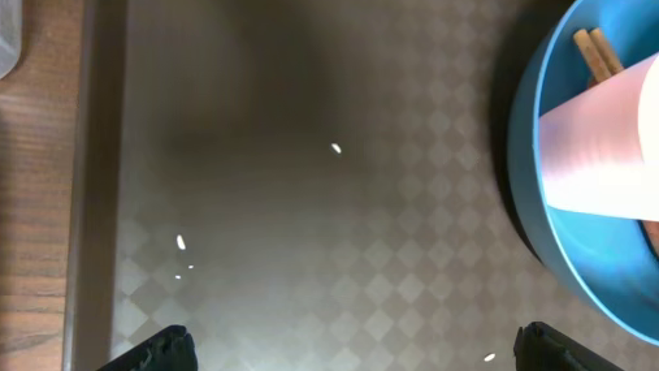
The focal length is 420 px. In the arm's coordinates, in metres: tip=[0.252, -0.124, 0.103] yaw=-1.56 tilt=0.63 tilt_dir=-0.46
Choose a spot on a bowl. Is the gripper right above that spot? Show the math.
Bowl: pixel (654, 5)
Spot straight below the gripper: (277, 288)
Offset right in the image ≈ 0.208 m
Offset up in the image ≈ 0.159 m
Image right, in the arm's axes = (cos(yaw), sin(yaw)) = (cos(-1.56), sin(-1.56)) = (0.011, -1.000)
Image up, in the arm's axes = (-sin(yaw), cos(yaw)) = (1.000, 0.011)
Move = offset right × image right + offset up × image up = 0.208 × (0.011, -1.000) + 0.159 × (1.000, 0.011) = (0.161, -0.206) m
New position = tip + move = (0.252, -0.124) + (0.161, -0.206) = (0.413, -0.330) m
Length of the move = √(0.161² + (-0.206)²) = 0.261 m
Lined up (within 0.02 m)? 0.261 ≥ 0.02, so no
